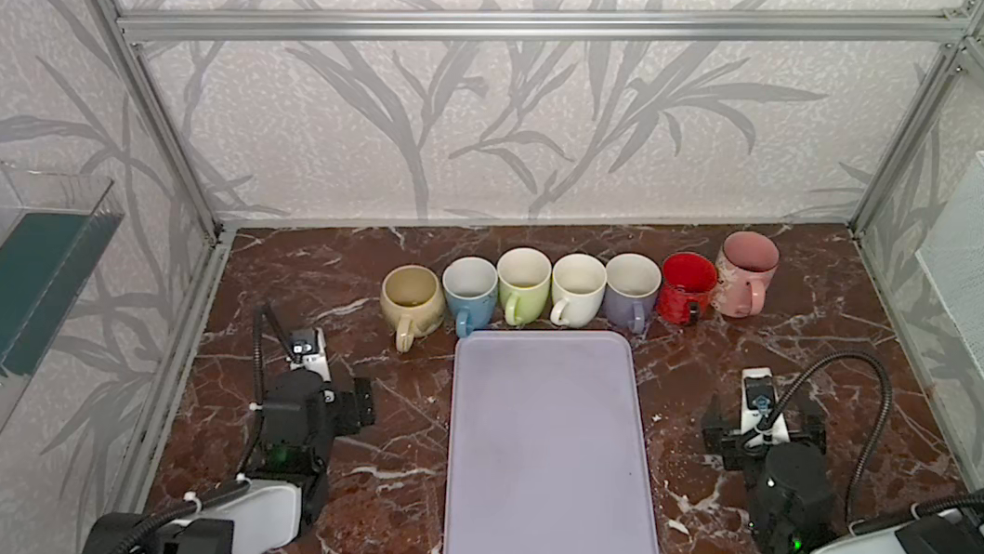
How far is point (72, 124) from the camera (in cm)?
90.2
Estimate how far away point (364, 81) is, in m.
1.059
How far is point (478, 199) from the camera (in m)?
1.248
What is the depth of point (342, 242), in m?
1.226
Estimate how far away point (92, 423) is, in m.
0.937
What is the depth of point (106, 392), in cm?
97.7
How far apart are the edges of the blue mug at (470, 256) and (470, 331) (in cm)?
12.1
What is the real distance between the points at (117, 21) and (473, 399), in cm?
72.2
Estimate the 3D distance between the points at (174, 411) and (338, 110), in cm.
52.6
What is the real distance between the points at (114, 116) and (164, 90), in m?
0.092
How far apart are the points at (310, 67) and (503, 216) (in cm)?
42.5
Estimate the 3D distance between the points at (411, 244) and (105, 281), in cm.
47.5
